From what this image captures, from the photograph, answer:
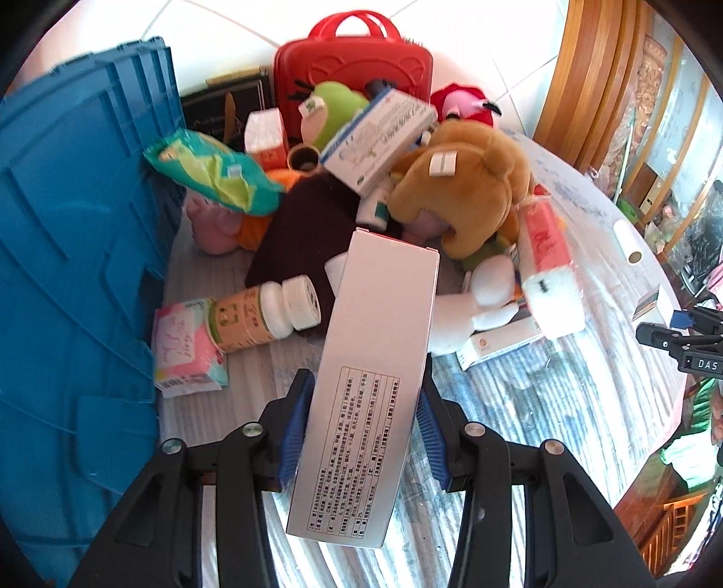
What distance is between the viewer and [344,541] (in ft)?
0.286

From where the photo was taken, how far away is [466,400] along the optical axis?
0.247m

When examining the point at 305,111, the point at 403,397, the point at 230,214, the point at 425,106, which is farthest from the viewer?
the point at 305,111

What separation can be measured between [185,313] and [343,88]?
0.373 m

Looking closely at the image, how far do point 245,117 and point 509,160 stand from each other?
44.8 cm

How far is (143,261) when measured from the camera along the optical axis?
0.576 ft

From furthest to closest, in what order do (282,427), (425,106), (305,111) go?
(305,111) > (425,106) > (282,427)

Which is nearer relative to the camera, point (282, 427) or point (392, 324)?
point (282, 427)

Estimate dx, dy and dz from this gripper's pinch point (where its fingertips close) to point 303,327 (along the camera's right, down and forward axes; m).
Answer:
(-0.050, -0.015, 0.110)

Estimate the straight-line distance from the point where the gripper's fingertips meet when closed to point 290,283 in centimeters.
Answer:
13.4

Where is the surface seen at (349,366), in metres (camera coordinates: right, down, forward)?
(-0.004, 0.024, 0.111)

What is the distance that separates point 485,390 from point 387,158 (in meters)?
0.249

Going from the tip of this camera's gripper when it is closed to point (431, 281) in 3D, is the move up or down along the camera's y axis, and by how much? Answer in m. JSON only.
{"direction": "up", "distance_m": 0.046}

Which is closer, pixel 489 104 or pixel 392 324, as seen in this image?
pixel 392 324

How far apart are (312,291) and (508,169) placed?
0.201m

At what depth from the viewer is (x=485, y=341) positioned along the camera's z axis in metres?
0.239

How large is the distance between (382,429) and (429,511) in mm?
166

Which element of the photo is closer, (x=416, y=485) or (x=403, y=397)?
(x=403, y=397)

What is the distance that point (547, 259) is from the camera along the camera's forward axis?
0.192m

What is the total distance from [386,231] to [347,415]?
232mm

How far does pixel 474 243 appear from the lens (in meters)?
0.234

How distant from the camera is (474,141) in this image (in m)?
0.229

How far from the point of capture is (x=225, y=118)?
37.1 cm

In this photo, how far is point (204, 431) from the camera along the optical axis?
21.6cm

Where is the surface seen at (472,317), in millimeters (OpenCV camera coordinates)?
(101, 11, 236)

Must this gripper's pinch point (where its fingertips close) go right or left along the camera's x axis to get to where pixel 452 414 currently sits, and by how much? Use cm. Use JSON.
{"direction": "right", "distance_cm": 3.2}

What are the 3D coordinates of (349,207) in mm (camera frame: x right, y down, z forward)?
(-11, -105, 284)
